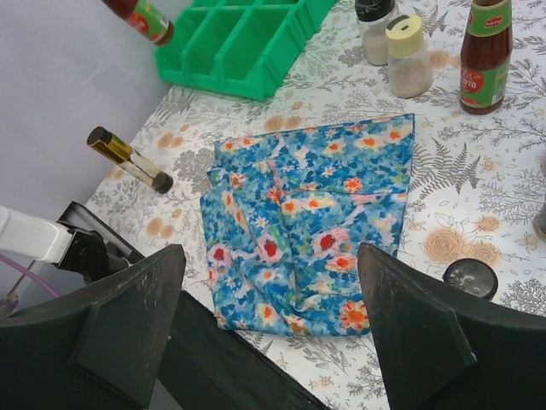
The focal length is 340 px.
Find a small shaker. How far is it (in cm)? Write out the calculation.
Position in the image: (410, 68)
Edges: (388, 58), (427, 53)
Span in the image = √((427 - 388)² + (58 - 53)²) = 39 px
Real span ≈ 5.2 cm
Distance = focal length × real span / span in the image = 340 × 5.2 / 39 = 45.3 cm
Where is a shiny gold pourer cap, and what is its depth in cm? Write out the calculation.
Position in the image: (103, 141)
Edges: (103, 155), (115, 136)
Span in the image = √((115 - 103)² + (155 - 136)²) = 22 px
Real span ≈ 3.9 cm
Distance = focal length × real span / span in the image = 340 × 3.9 / 22 = 60.3 cm
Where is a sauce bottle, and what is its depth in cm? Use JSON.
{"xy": [486, 50], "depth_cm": 37.6}
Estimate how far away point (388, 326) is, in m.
0.111
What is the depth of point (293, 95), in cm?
64.2
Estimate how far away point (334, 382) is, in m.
0.395
